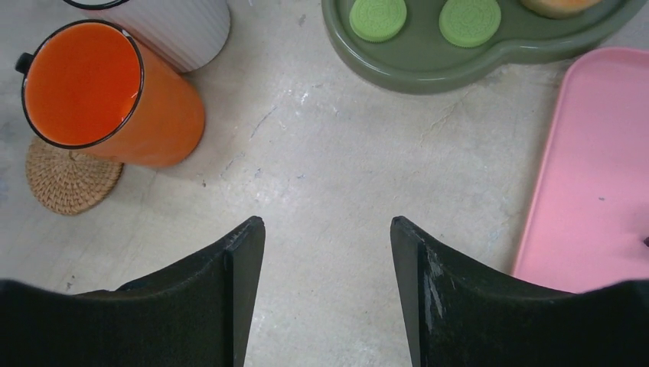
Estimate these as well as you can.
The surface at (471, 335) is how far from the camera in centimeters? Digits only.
6.4
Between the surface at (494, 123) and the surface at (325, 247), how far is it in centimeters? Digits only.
15.9
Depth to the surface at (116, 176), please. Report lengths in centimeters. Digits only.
29.0
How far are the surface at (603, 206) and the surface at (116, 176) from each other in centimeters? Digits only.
38.4
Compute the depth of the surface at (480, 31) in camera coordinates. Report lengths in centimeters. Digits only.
24.6
